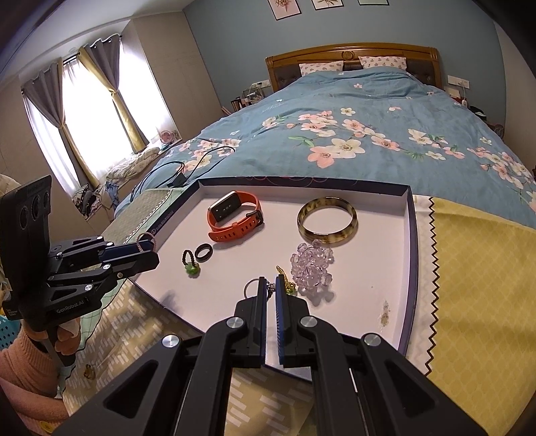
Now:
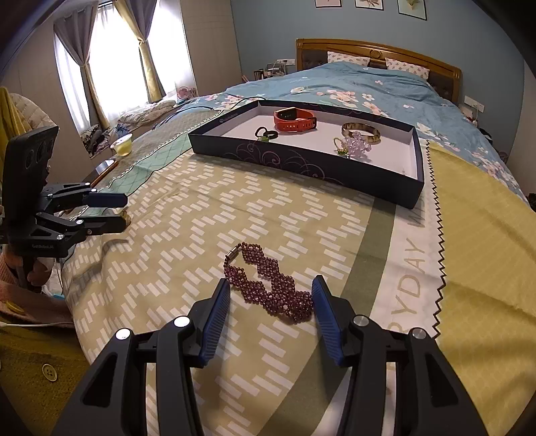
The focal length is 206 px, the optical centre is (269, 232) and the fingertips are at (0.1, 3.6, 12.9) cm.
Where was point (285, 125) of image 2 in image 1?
[218, 235]
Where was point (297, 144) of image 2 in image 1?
[231, 277]
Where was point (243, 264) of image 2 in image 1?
out of view
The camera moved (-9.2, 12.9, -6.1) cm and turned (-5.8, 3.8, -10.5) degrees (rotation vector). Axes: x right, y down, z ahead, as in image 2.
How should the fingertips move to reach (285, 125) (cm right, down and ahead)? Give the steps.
In image 1: (218, 235)
Lens distortion: large, but it mostly cancels out here
Without the rotation = (218, 235) rotated by (5.8, -3.8, 10.5) degrees = (205, 203)
Disparity in x = 205 − 285 = -80 px
Pixels from centre = 205 − 269 = -64 px
Depth = (focal length × move right − pixels from centre × move ahead) ÷ disparity = (206 × (-9.2) − (-64) × (-6.1)) ÷ (-80) = (-1895.2 − 390.4) ÷ (-80) = -2285.6 ÷ (-80) = 28.6 cm
Right of the camera ≈ 2.6 cm
Down from the camera ≈ -16.4 cm
From the fingertips = (right, down, depth) − fingertips = (2.6, -16.4, 28.6) − (0.1, 3.6, 12.9) = (2.5, -20.0, 15.7) cm
Would closing now pinch that exact spot? no
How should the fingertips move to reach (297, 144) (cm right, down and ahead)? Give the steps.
In image 1: (231, 277)
Lens distortion: small
Without the rotation = (231, 277) rotated by (5.8, -3.8, 10.5) degrees = (212, 247)
Disparity in y = 247 − 144 = 103 px
Pixels from centre = 247 − 232 = 15 px
Depth = (focal length × move down − pixels from centre × move ahead) ÷ disparity = (206 × 12.9 − 15 × (-6.1)) ÷ 103 = (2657.4 − (-91.5)) ÷ 103 = 2748.9 ÷ 103 = 26.7 cm
Right of the camera ≈ 3.9 cm
Down from the camera ≈ -12.2 cm
From the fingertips = (right, down, depth) − fingertips = (3.9, -12.2, 26.7) − (0.1, 3.6, 12.9) = (3.8, -15.8, 13.8) cm
Would closing now pinch that exact spot? no
